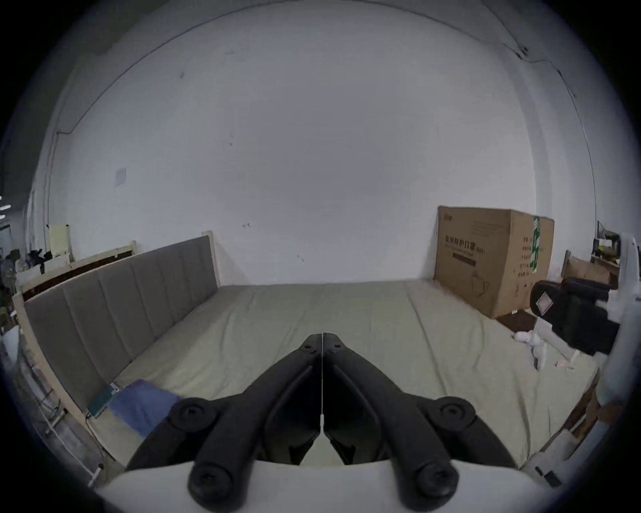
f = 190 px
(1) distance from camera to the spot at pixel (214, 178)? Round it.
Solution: About 41 inches.
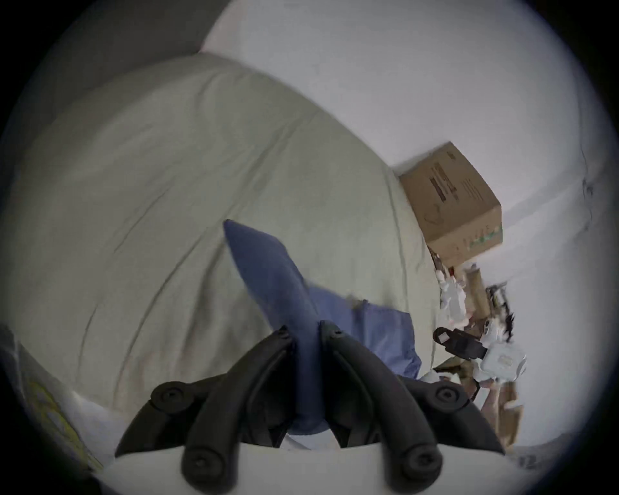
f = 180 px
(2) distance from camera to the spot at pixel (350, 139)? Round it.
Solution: About 32 inches.
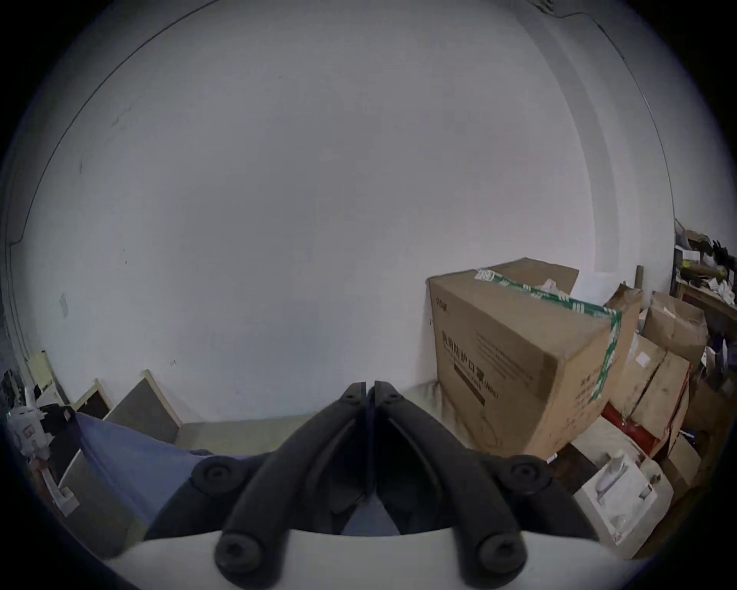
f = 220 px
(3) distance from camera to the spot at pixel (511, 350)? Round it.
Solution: About 15 inches.
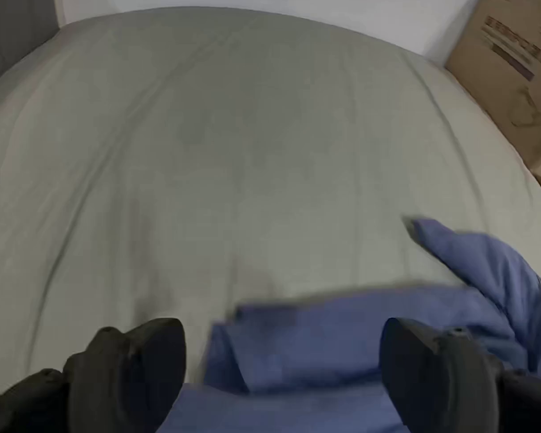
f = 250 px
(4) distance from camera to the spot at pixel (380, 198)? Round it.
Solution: About 10 inches.
